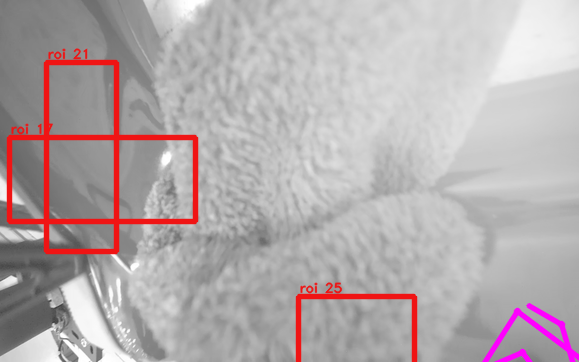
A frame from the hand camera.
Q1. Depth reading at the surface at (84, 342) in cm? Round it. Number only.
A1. 24

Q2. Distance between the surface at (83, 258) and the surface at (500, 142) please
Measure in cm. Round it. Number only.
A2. 21

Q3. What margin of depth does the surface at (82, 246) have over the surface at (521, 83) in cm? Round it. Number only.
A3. 5

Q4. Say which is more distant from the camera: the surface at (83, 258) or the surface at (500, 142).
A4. surface at (83, 258)

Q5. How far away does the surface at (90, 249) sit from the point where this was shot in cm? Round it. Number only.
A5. 12

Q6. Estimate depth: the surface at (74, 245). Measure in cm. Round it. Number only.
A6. 12

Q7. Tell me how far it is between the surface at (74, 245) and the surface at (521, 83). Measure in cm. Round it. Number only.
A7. 22

